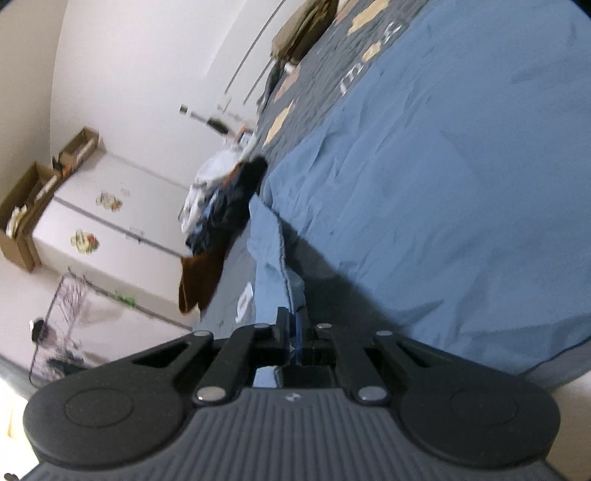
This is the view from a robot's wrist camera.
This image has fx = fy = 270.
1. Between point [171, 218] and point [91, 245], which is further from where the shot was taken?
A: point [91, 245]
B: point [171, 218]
B: point [171, 218]
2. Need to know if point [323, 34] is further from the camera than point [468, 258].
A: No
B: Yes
B: Yes
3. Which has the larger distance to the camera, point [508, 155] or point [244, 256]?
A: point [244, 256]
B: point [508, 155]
A: point [244, 256]
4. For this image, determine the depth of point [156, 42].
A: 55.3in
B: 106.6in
A: 55.3in
